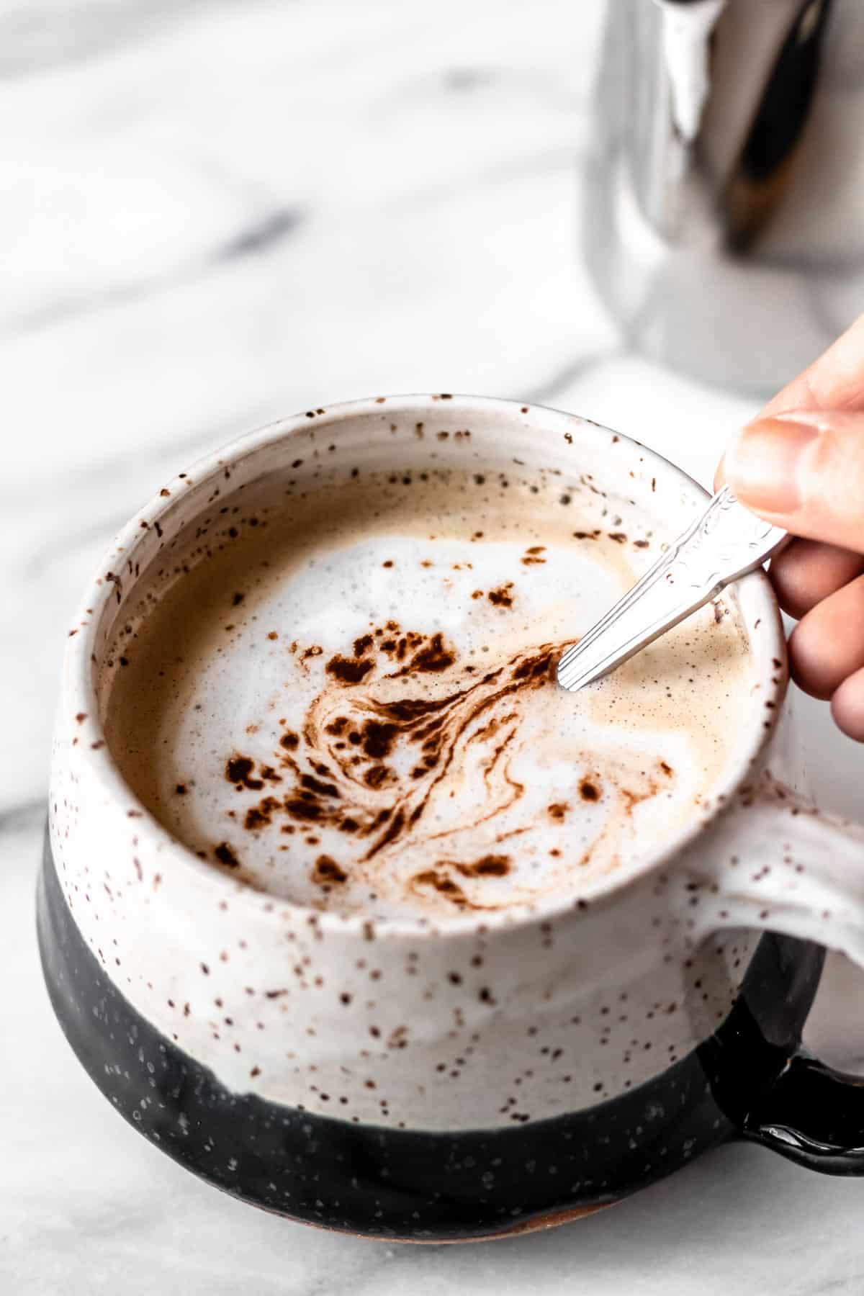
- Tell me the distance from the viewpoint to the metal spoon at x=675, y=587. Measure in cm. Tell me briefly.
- The metal spoon at x=675, y=587 is at a depth of 30.6 centimeters.
